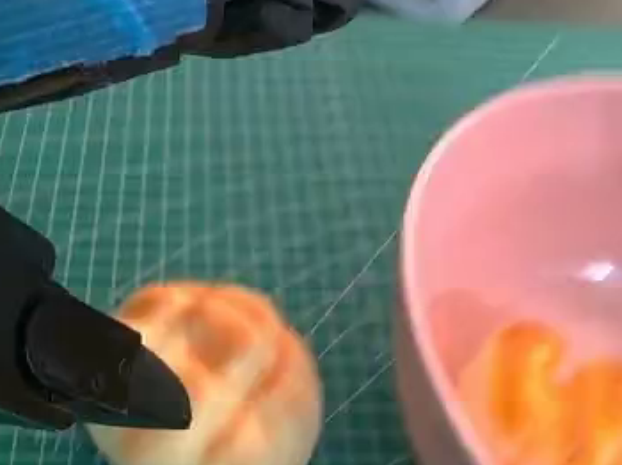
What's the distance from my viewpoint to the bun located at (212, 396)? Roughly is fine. 20 centimetres.
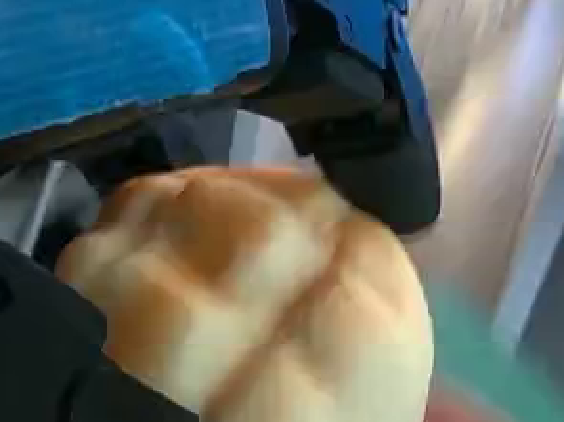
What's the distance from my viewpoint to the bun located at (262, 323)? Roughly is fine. 11 centimetres.
